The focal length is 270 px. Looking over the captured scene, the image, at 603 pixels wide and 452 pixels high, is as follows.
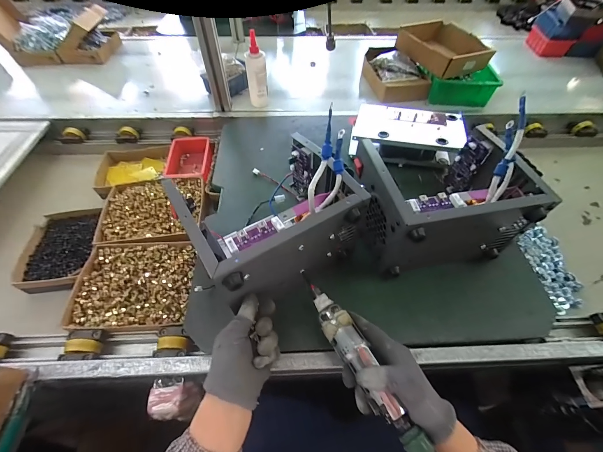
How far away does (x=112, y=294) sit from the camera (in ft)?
1.583

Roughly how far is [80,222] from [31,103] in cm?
90.3

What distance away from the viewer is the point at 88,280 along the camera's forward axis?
0.496 m

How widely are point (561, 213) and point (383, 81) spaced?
0.567m

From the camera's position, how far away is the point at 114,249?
0.533 metres

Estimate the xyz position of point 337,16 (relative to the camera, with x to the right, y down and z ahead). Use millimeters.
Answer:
(197, -1133, 1468)

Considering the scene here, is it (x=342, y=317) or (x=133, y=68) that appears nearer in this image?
(x=342, y=317)

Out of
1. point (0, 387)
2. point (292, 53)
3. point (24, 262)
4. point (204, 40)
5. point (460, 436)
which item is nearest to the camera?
point (460, 436)

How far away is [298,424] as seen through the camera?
0.454 m

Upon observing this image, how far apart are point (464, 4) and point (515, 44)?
15.56 inches

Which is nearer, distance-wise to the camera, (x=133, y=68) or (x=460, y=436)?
(x=460, y=436)

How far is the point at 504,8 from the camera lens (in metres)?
1.305

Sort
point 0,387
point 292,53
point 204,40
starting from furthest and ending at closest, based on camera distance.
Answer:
point 292,53 > point 204,40 > point 0,387

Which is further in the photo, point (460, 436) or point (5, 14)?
point (5, 14)

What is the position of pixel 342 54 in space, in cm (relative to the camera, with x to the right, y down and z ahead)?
(19.6, -81.1, 128.5)

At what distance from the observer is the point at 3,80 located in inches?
39.73

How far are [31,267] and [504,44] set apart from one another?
178.7 centimetres

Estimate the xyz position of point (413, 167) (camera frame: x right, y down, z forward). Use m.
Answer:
(0.256, -0.133, 0.622)

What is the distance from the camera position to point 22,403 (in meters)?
0.365

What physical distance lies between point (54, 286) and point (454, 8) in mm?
1915

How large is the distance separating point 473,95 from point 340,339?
75.0 cm

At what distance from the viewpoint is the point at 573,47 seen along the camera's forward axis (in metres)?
0.908

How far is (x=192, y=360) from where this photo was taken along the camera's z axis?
39.1 centimetres
